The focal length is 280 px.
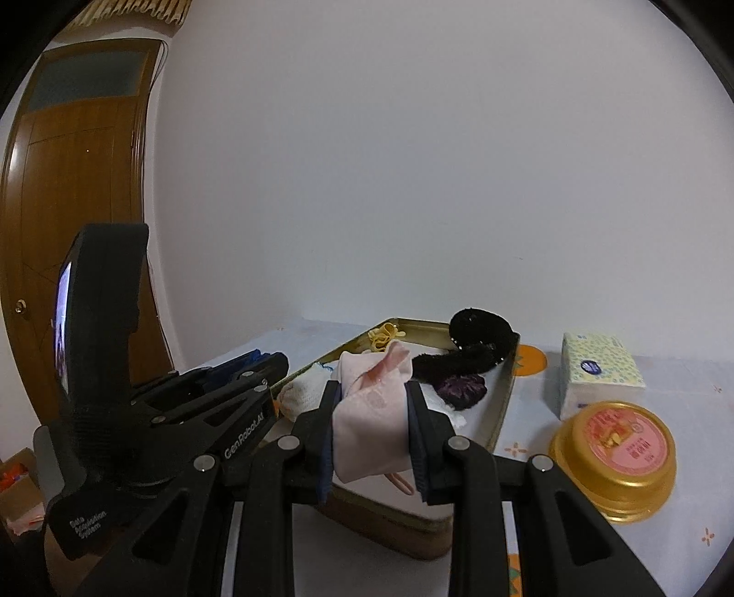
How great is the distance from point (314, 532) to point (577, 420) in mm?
208

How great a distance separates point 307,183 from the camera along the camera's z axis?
0.52 metres

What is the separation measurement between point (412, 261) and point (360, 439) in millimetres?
396

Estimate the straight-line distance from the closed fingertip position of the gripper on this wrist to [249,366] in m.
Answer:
0.10

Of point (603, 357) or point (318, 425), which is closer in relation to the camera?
point (318, 425)

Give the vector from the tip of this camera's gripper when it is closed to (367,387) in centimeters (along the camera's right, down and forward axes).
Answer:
(-0.1, -0.5, -0.8)

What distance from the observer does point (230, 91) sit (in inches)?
21.36

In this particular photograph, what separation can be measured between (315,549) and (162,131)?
152.5 centimetres

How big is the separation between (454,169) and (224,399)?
0.42m

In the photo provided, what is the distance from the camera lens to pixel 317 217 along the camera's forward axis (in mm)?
539

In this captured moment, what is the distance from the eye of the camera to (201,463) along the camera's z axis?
6.9 centimetres

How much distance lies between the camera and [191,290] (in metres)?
0.98

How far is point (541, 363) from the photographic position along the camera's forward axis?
336 millimetres

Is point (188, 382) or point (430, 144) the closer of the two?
point (188, 382)

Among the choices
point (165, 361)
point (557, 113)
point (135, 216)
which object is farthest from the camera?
point (165, 361)

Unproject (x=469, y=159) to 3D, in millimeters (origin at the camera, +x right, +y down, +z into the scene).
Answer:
(154, -234, 357)

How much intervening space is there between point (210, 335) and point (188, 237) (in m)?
0.39

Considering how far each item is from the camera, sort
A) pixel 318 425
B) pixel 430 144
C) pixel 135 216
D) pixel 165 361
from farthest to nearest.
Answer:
pixel 165 361, pixel 135 216, pixel 430 144, pixel 318 425

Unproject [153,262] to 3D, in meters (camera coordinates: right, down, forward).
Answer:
(-1.105, -0.274, 1.143)

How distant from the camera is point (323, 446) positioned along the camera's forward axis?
86 millimetres

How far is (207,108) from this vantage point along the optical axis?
24.41 inches

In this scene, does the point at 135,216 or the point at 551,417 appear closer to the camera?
the point at 551,417

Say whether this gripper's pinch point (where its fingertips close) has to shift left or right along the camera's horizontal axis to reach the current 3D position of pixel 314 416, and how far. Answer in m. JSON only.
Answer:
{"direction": "left", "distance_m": 0.021}

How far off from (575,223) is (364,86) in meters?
0.42

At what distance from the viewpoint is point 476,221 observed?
388 mm

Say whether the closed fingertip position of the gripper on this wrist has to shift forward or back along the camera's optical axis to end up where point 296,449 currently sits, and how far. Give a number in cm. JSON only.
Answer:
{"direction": "back", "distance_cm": 4.8}

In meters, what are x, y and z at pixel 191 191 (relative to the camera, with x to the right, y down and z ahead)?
(-0.615, -0.437, 0.784)
